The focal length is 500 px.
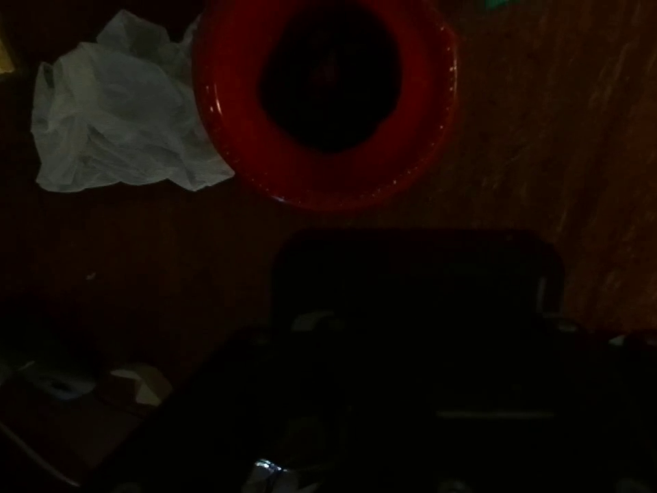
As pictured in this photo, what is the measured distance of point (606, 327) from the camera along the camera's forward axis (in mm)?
398

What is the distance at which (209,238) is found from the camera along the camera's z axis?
15.50 inches

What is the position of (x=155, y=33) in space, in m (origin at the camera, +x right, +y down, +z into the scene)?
(-0.109, -0.135, 0.318)

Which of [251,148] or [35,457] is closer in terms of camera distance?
[251,148]

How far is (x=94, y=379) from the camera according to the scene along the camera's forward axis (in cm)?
46.7

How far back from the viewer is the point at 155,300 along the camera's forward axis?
0.427 meters

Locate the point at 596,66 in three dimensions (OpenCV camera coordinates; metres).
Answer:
(0.163, -0.110, 0.307)

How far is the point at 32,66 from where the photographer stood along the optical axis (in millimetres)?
341

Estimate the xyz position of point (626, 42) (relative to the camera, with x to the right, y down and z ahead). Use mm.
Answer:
(176, -121, 299)

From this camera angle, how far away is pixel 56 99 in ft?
1.105

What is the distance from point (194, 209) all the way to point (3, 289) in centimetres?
19.8

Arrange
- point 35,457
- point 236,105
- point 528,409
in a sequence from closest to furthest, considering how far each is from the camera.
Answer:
point 528,409 < point 236,105 < point 35,457

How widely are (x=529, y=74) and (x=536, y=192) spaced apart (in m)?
0.080

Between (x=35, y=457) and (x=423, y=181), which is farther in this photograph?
(x=35, y=457)

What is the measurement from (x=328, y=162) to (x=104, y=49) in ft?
0.523

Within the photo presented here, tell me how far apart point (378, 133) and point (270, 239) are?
122 millimetres

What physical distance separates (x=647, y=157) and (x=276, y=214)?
0.255m

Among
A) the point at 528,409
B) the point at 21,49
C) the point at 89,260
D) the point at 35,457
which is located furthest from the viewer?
the point at 35,457

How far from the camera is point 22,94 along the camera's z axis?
1.149 feet

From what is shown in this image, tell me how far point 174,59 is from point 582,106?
0.261 metres

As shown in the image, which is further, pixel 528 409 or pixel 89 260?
pixel 89 260

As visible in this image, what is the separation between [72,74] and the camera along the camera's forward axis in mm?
328

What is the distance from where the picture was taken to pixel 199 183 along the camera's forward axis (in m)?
0.364
